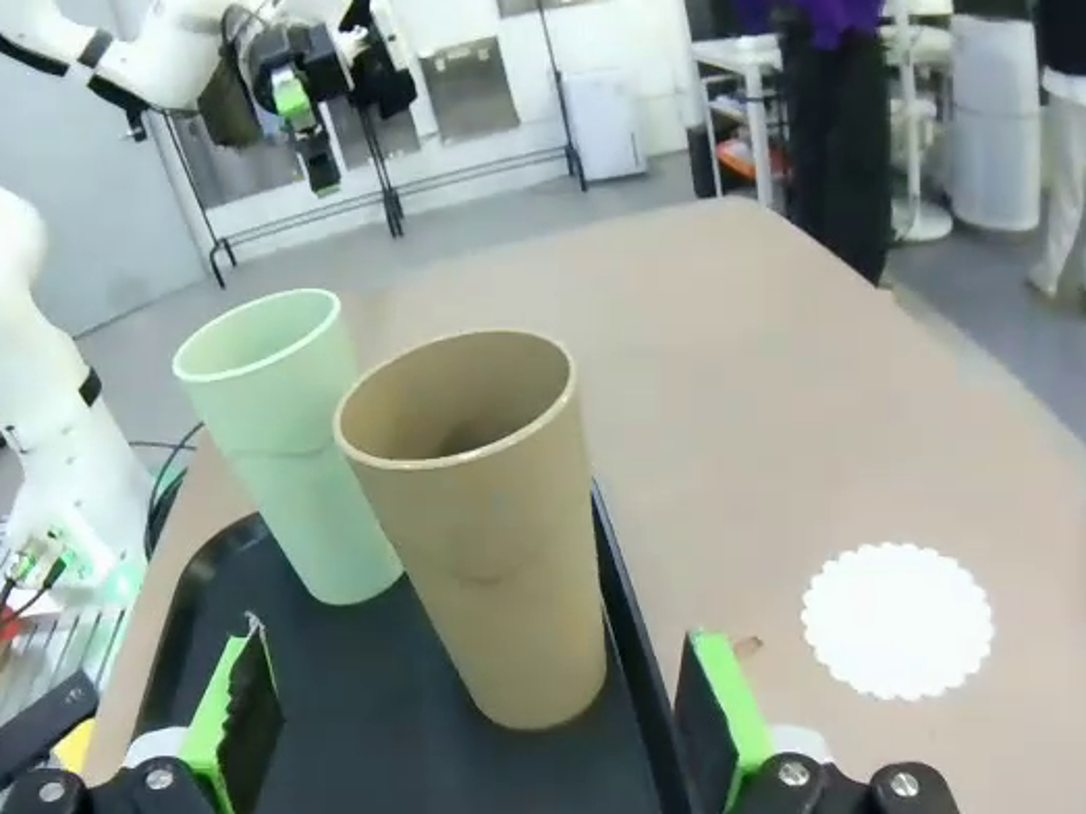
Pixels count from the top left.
1. Does the brown cup at (489,574) measure wider than 10 cm across?
Nope.
2. What distance is the brown cup at (489,574) from the camera at? Measure in centimeters.
25.0 cm.
3. Guess how far the tray is from the lens. Measure in centimeters.
30.4 cm.
